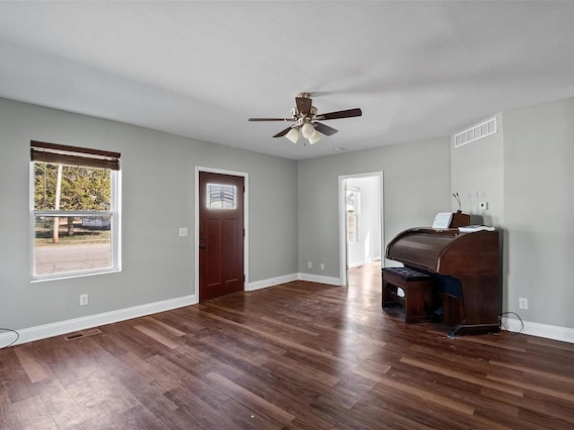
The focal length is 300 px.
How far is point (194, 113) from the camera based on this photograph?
3.50 metres

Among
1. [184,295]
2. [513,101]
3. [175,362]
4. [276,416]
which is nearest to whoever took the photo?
[276,416]

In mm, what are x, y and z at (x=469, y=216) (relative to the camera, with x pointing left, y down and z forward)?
(-2311, 19, 3760)

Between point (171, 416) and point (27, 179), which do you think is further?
point (27, 179)

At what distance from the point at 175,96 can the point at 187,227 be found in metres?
2.10

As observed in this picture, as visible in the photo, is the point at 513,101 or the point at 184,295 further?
the point at 184,295

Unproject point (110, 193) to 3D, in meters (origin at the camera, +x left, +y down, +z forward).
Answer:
(2.27, -0.28, 3.83)

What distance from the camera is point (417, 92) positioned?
9.55 ft

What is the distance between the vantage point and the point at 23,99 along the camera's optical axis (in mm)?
3070

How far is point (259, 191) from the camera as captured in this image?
5.60m

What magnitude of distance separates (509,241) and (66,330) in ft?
16.8

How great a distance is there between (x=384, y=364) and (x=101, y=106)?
3888mm

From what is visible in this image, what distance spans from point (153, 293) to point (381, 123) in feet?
12.6

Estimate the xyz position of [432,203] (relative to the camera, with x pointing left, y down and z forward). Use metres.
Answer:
(-2.28, -0.18, 4.66)

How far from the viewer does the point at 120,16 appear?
181cm

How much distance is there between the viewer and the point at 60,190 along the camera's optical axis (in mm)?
3427

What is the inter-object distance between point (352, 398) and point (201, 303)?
3.06 metres

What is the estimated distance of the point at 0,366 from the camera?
2592mm

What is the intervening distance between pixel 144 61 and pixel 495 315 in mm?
4248

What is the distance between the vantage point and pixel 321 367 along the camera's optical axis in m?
2.53

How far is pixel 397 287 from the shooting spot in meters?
4.05

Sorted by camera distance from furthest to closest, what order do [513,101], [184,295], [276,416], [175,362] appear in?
[184,295], [513,101], [175,362], [276,416]

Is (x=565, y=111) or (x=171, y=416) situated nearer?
(x=171, y=416)
